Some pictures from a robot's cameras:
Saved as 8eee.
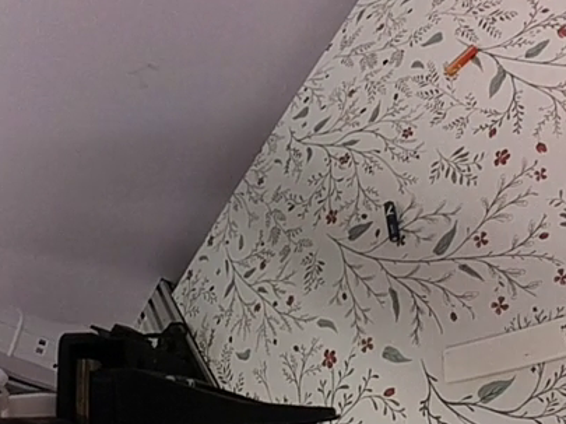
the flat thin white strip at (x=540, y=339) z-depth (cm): 30
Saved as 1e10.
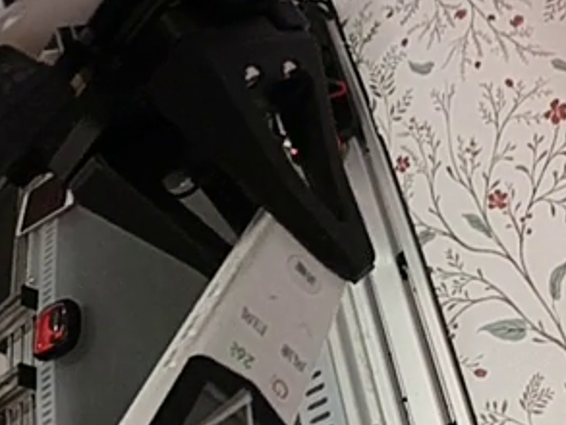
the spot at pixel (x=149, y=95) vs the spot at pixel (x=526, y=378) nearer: spot at pixel (x=149, y=95)
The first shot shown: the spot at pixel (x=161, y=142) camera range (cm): 71
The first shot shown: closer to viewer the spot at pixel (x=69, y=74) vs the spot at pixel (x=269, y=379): spot at pixel (x=269, y=379)
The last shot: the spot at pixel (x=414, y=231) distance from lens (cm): 48
